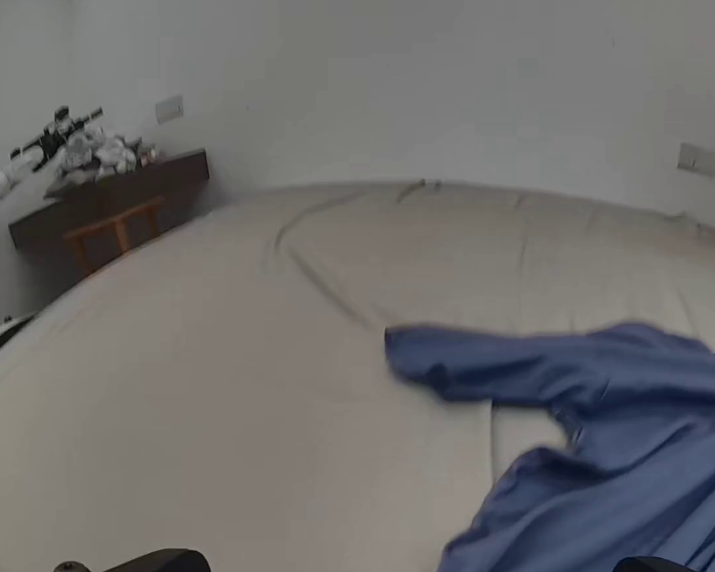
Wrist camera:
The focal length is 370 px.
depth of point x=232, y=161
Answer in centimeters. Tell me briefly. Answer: From the lens, point x=232, y=161 is about 158.7 cm away.
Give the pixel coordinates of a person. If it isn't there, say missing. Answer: missing
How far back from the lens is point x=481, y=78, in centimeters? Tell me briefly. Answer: From where the picture was taken, point x=481, y=78 is about 116.1 cm away.
